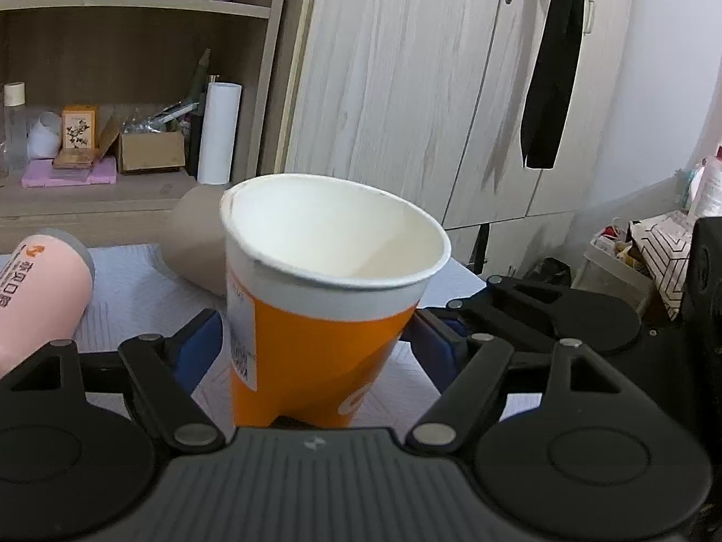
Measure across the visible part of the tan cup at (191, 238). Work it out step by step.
Physical size ≈ 6.8 cm
Opposite edges: (191, 189), (191, 283)
Apparent size = 283 − 189 = 94 px
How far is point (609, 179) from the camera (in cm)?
108.2
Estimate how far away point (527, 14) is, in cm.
67.1
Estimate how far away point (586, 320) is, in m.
0.142
